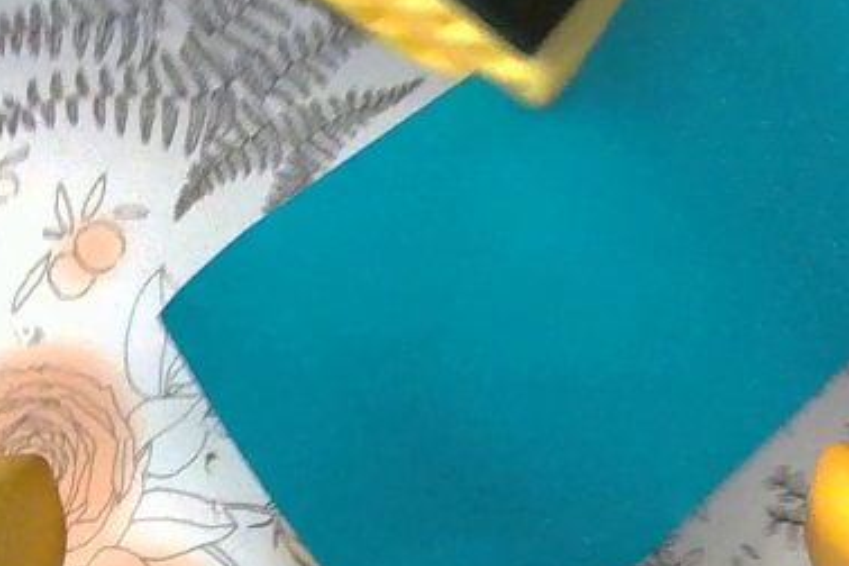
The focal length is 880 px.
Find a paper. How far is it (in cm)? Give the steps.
Position in the image: (647, 275)
Edge pixels: (458, 85), (776, 431)
Span in the image = √((776 − 458)² + (431 − 85)²) = 470 px
True span ≈ 9.4 cm
Depth = focal length × true span / span in the image = 880 × 9.4 / 470 = 17.6 cm
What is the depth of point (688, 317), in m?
0.176
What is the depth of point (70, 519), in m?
0.166
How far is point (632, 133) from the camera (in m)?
0.183
